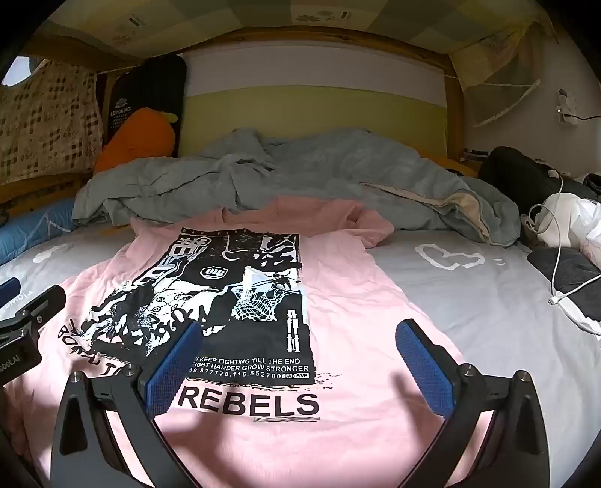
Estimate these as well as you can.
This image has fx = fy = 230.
[request] Is the gap between the camera and pixel 155,248 smaller than 53 cm?
1. Yes
2. No
[reply] 1
[request] Pick the farther one: pixel 318,241 or pixel 322,390.
1. pixel 318,241
2. pixel 322,390
[reply] 1
[request] Nearer to camera: pixel 447,157, or pixel 449,183?
1. pixel 449,183
2. pixel 447,157
[reply] 1
[request] Can you tell me whether pixel 372,323 or pixel 227,207 is closer to the camera?
1. pixel 227,207
2. pixel 372,323
[reply] 2
[request] dist pixel 372,323 to pixel 322,390?
1. 7.6 cm
2. 15.6 cm
[reply] 1
[request] What is the distance between pixel 155,248 and pixel 447,157, measured point to point?
1. 140.4 cm
2. 263.1 cm
3. 493.3 cm
[reply] 1
